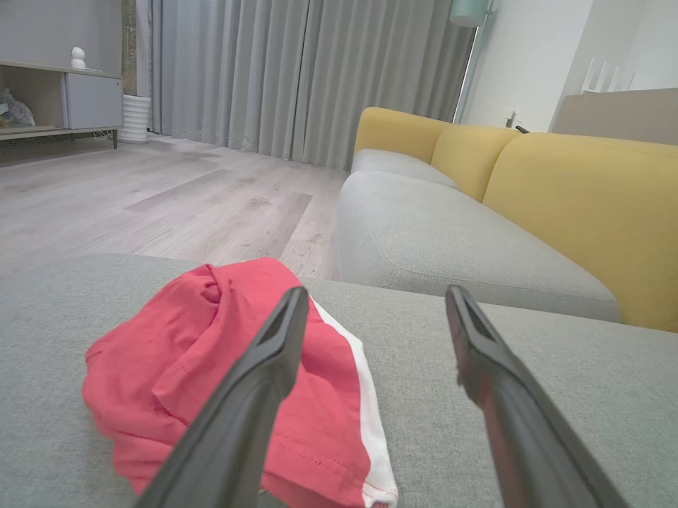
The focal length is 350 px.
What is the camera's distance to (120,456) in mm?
167

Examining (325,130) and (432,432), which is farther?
(325,130)

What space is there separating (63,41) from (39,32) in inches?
7.48

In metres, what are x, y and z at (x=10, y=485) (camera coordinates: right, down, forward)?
(-0.162, 0.114, 0.169)

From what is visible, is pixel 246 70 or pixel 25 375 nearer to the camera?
pixel 25 375

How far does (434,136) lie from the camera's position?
8.974 feet

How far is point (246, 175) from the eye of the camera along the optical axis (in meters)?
2.65

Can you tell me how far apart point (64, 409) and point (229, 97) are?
3849mm

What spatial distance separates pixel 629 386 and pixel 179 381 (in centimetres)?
38.8

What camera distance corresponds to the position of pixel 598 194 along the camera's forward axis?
87.2cm

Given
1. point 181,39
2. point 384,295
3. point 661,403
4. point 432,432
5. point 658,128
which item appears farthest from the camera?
point 181,39

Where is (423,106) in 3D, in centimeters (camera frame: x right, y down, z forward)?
(86.6, -151.8, 351.8)

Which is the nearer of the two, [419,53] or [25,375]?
[25,375]

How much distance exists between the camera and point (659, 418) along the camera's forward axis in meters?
0.26

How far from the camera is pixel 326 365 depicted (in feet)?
0.76

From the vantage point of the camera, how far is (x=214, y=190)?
6.959 ft

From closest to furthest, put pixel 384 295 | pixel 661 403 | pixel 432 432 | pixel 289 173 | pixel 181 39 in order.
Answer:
1. pixel 432 432
2. pixel 661 403
3. pixel 384 295
4. pixel 289 173
5. pixel 181 39

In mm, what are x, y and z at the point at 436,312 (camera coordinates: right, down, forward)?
(114, 69, 393)

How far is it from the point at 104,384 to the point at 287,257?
48.14 inches

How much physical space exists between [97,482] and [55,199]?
1.78 metres

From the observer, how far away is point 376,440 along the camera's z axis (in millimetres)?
203

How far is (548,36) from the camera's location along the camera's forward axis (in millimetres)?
1878

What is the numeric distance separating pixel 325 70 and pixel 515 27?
5.809ft
